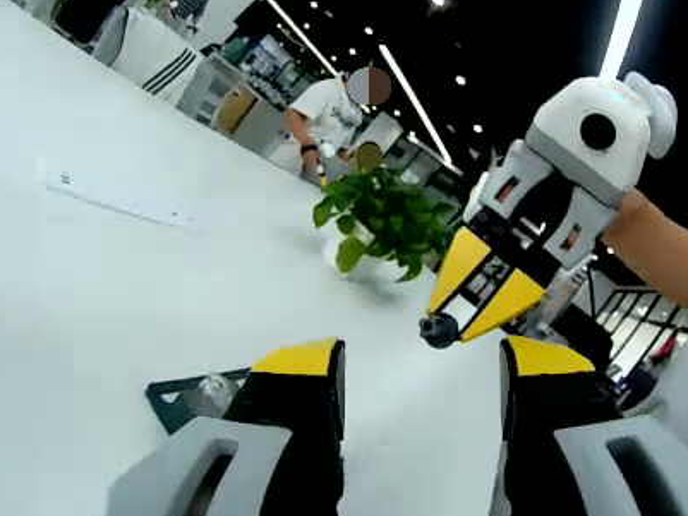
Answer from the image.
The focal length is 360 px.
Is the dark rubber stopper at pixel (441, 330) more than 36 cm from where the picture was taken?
no
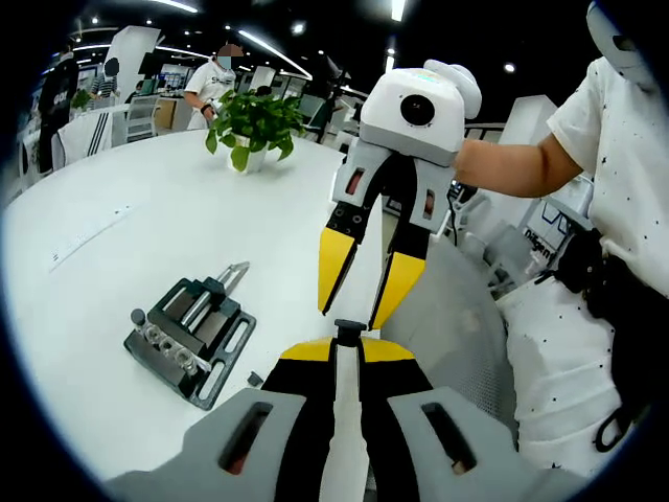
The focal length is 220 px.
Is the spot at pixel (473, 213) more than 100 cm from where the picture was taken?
yes
